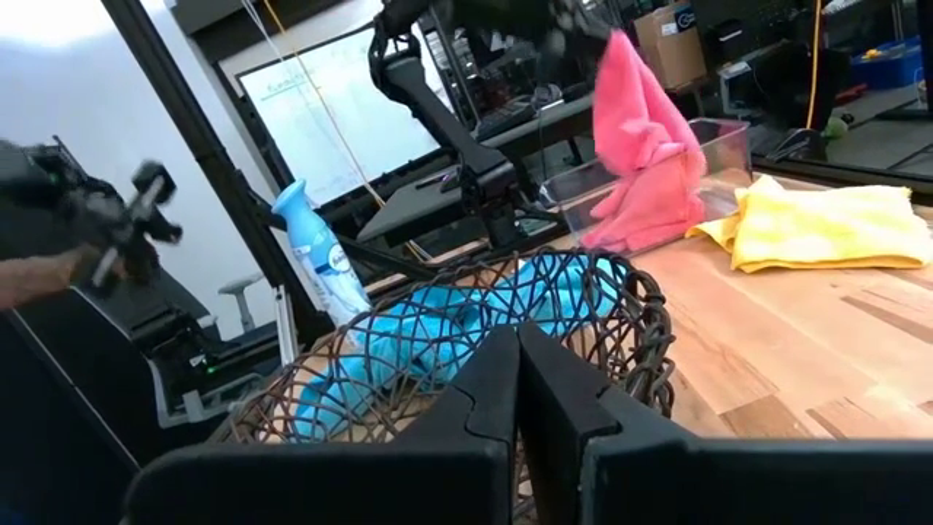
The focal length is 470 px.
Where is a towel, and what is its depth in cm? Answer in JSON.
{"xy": [639, 146], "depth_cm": 55.8}
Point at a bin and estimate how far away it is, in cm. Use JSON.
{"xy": [715, 146], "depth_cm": 56.6}
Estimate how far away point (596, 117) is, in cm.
58.1
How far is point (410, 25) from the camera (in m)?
0.67
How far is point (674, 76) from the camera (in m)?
2.40
